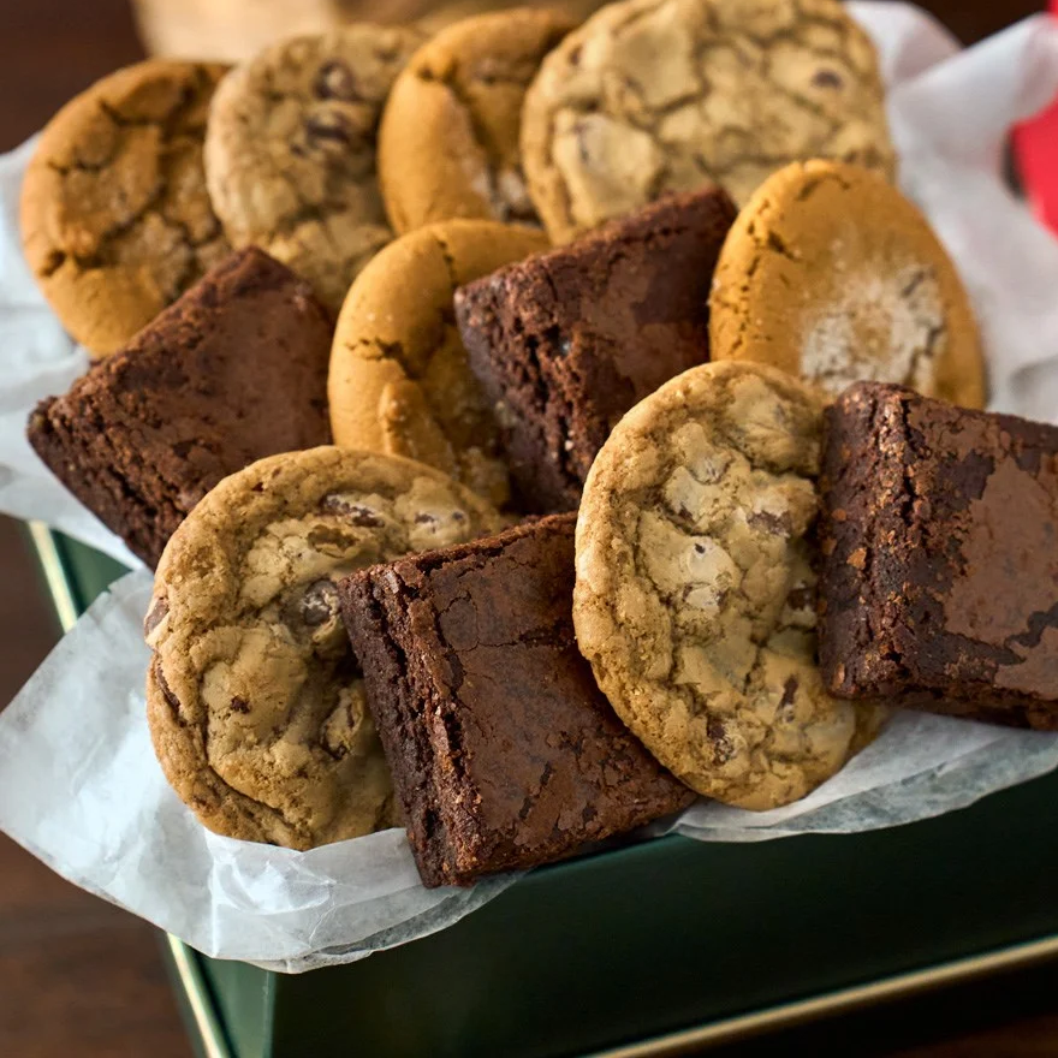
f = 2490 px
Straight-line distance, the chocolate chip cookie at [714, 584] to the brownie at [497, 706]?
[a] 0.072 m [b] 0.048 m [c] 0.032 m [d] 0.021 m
[b]
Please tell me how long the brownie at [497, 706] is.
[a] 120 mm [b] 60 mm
[b]
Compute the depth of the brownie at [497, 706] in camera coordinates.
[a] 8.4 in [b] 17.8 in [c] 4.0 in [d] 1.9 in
[b]
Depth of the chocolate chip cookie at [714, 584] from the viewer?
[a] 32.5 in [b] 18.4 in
[b]
